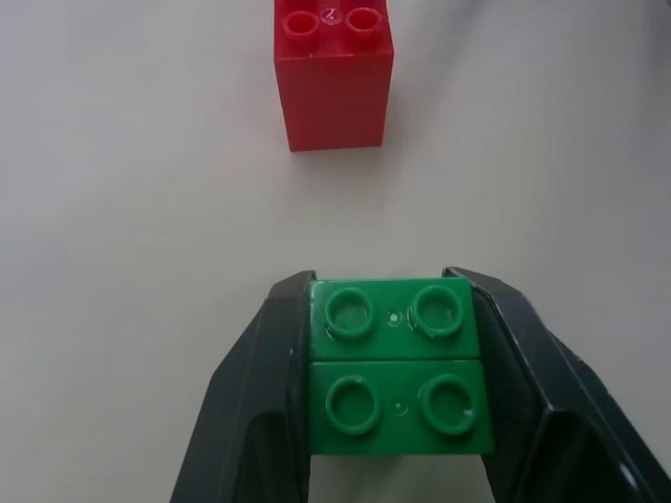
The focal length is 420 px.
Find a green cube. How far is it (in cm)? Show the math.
Position in the image: (371, 408)
Edges: (401, 361), (401, 453)
Span in pixels = 453 - 361 = 92 px
Actual span: about 1.6 cm
Distance = focal length * actual span / span in pixels = 420 * 1.6 / 92 = 7.3 cm
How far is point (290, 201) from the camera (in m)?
0.14
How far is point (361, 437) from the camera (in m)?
0.07
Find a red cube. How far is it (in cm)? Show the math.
Position in the image: (333, 47)
Edges: (277, 75), (390, 75)
Span in pixels = 390 - 277 = 113 px
Actual span: about 3.1 cm
Distance = focal length * actual span / span in pixels = 420 * 3.1 / 113 = 11.5 cm
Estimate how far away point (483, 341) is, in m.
0.08
